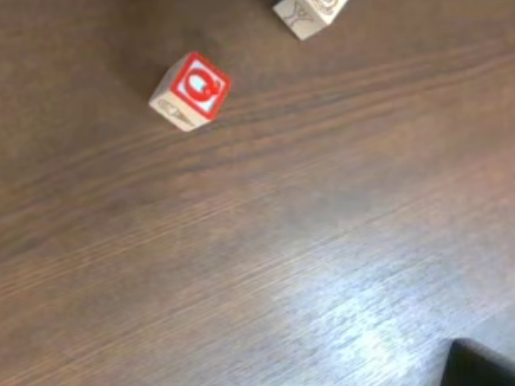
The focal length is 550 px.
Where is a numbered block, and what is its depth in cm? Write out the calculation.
Location: (189, 95)
Edges: (172, 120), (212, 66)
Size in the image = sqrt((212 - 172)^2 + (120 - 66)^2) = 67 px
True size ≈ 3.8 cm
Depth = focal length * true size / size in the image = 550 * 3.8 / 67 = 31.2 cm
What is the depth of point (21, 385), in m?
0.27
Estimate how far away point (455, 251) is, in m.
0.41
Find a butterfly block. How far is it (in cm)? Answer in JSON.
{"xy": [313, 2], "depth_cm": 34.6}
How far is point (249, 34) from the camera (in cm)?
35.8
